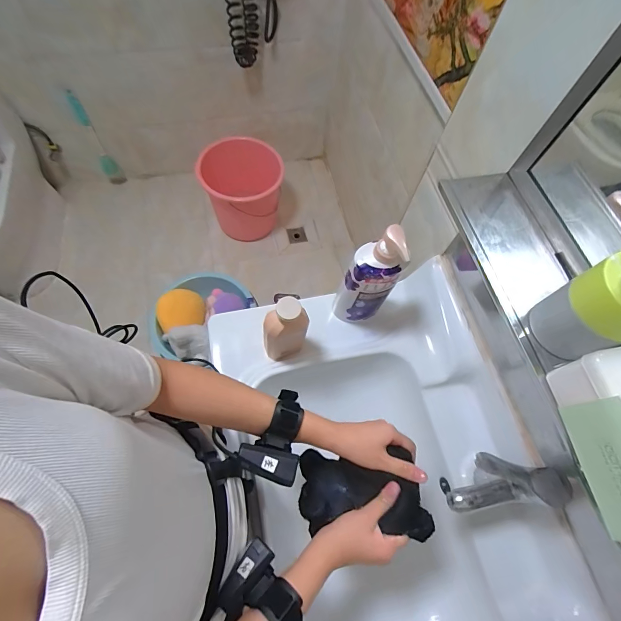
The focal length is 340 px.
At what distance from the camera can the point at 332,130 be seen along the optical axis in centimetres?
159.8

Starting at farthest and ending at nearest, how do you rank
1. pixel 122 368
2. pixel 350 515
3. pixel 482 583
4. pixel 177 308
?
1. pixel 177 308
2. pixel 482 583
3. pixel 350 515
4. pixel 122 368

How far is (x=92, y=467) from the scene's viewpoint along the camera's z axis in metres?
0.207

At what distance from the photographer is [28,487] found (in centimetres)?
17.7

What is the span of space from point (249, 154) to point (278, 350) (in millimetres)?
1069

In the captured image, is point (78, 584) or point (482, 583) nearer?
point (78, 584)

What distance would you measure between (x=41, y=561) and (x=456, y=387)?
0.580 meters

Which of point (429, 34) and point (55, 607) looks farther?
point (429, 34)

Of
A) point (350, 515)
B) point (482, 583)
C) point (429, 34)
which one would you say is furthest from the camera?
point (429, 34)

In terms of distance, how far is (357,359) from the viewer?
0.635m

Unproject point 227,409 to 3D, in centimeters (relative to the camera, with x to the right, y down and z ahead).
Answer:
(-9.5, 11.3, 38.8)

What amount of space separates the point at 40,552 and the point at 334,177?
1880mm

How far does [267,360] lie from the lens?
2.095 feet

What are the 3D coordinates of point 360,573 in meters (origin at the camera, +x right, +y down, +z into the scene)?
(0.087, 0.456, 0.591)

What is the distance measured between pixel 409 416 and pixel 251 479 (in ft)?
1.023

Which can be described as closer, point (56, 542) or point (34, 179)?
point (56, 542)

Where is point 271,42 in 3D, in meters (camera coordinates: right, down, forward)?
(-0.143, -0.977, 1.245)

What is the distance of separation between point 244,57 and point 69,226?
973 mm

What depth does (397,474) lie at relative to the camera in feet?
1.345

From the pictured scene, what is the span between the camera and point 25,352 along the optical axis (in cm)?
22.0

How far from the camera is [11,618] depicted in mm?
164

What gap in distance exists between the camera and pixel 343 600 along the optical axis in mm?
563

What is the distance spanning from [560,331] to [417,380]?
0.976 ft
